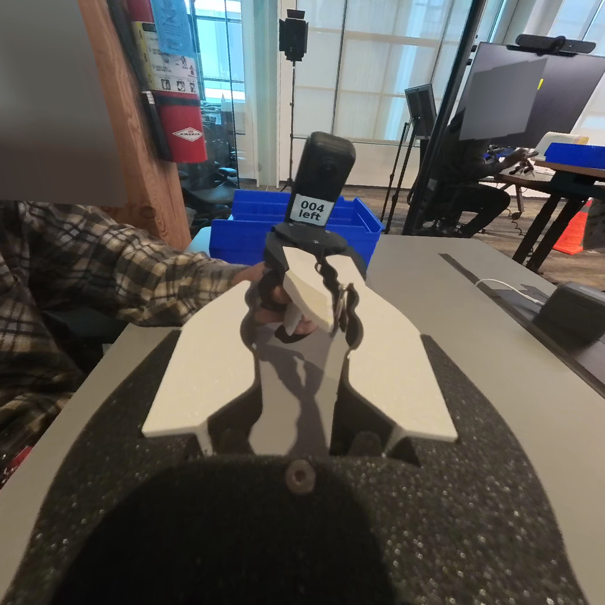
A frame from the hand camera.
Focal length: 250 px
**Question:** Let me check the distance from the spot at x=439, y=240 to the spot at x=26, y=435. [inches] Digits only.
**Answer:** 33.1

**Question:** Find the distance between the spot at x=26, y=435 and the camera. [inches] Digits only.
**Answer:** 10.5

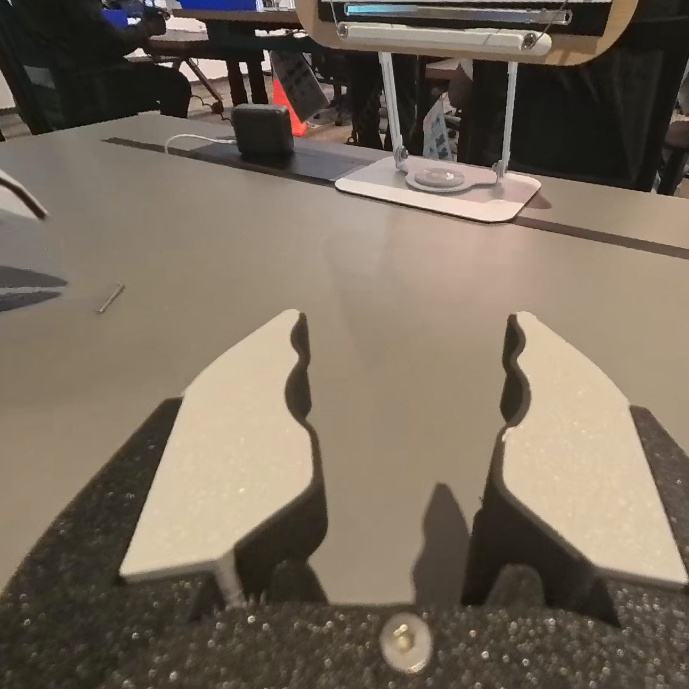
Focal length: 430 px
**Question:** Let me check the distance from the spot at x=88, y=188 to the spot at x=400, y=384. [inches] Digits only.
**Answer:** 19.5

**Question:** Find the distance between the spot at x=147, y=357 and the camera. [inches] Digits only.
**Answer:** 11.7

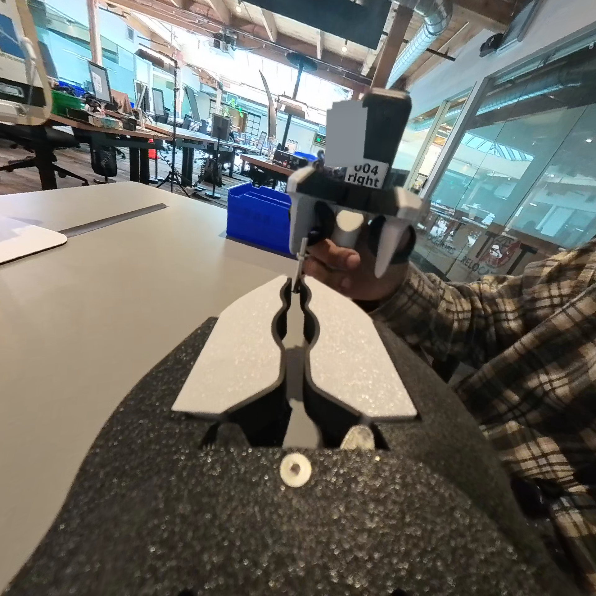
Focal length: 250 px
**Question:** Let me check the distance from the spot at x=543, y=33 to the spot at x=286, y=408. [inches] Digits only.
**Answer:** 161.7

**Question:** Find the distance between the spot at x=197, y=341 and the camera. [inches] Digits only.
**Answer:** 3.3

